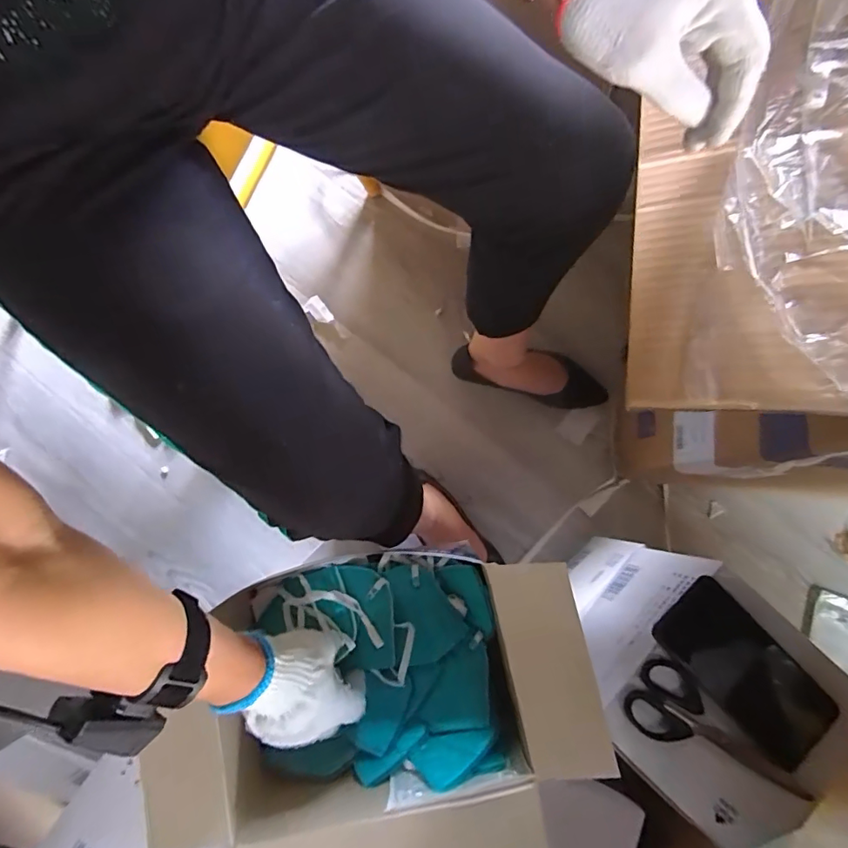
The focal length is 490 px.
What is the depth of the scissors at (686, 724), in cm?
42.8
